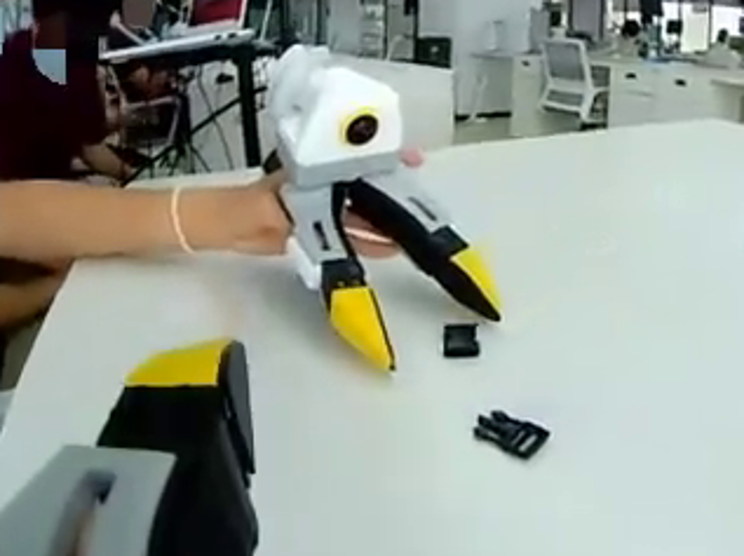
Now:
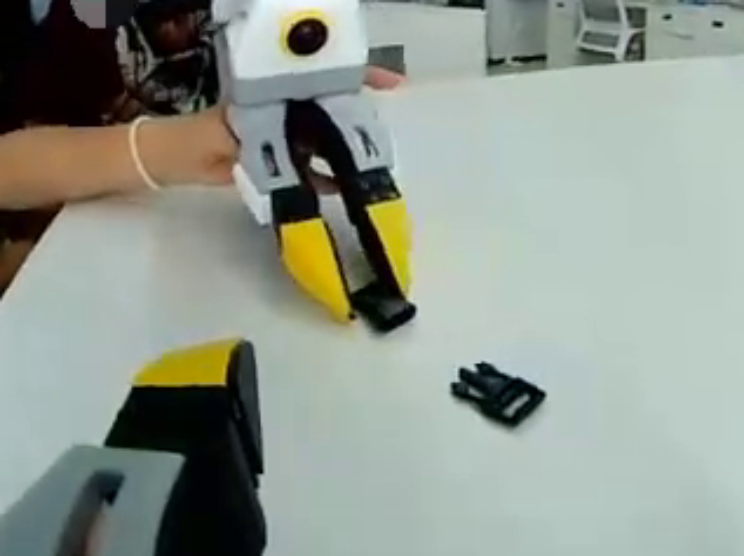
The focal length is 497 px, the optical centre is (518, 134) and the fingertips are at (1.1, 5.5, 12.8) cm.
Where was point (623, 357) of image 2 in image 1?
[613, 402]
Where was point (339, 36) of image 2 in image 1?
[386, 127]
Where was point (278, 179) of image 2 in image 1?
[328, 252]
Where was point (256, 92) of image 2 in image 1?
[315, 177]
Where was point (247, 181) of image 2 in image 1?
[301, 253]
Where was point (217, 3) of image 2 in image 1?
[272, 95]
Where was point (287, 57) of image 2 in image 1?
[343, 147]
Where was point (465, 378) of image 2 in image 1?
[484, 423]
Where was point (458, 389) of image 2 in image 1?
[479, 432]
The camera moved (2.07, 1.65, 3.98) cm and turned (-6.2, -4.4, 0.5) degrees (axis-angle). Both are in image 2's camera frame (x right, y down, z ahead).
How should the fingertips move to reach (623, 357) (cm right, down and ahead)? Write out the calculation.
Match in image 1: (613, 402)
Lens distortion: too large to triangulate
Depth ~ 18.0 cm
Right of the camera ~ 4.2 cm
Down from the camera ~ 8.9 cm
Offset = (right, down, depth) - fingertips = (4.2, 8.9, 18.0) - (1.1, 5.5, 12.8) = (3.1, 3.4, 5.2) cm
Between the fingers? no
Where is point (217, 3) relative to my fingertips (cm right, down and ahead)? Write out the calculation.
Match in image 1: (272, 95)
Lens distortion: too large to triangulate
Depth ~ 22.7 cm
Right of the camera ~ -16.3 cm
Down from the camera ~ -7.1 cm
Offset = (right, down, depth) - fingertips = (-16.3, -7.1, 22.7) - (1.1, 5.5, 12.8) = (-17.4, -12.6, 9.9) cm
Between the fingers? no
